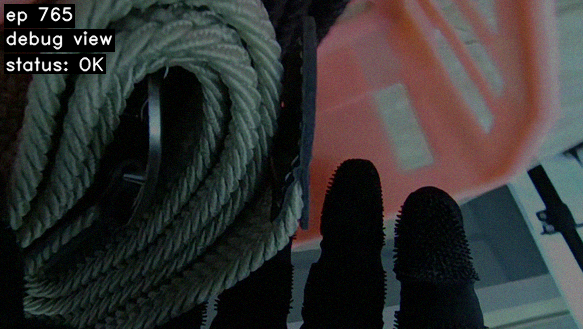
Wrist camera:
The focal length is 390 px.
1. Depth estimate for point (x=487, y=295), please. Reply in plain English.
From the lens, point (x=487, y=295) is about 21.9 inches away.
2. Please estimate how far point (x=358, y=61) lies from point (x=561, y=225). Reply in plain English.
The distance of point (x=358, y=61) from point (x=561, y=225) is about 21.0 inches.
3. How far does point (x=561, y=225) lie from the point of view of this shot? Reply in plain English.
Along the camera's viewing axis, point (x=561, y=225) is 22.4 inches out.
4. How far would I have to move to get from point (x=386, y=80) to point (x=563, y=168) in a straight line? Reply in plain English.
The distance of point (x=386, y=80) from point (x=563, y=168) is about 62.5 inches.
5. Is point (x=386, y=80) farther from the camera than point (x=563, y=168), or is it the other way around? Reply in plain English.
Between point (x=563, y=168) and point (x=386, y=80), the one that lies farther from the camera is point (x=563, y=168).
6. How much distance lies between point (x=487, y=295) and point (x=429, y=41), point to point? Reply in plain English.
The distance of point (x=487, y=295) from point (x=429, y=41) is about 19.8 inches.
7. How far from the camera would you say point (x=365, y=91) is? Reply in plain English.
The z-distance from the camera to point (x=365, y=91) is 6.6 inches.
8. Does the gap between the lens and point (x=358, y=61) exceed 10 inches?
No
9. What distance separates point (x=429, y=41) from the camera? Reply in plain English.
Point (x=429, y=41) lies at roughly 6.2 inches from the camera.
